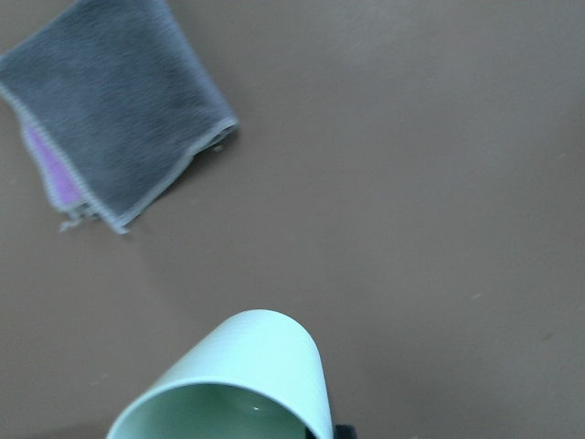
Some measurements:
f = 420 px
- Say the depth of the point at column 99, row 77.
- Approximately 26.5cm
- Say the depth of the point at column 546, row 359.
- Approximately 23.8cm
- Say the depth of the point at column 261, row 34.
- Approximately 25.9cm
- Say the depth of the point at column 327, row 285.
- Approximately 25.7cm
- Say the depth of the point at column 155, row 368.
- Approximately 27.8cm
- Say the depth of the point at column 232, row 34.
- Approximately 26.2cm
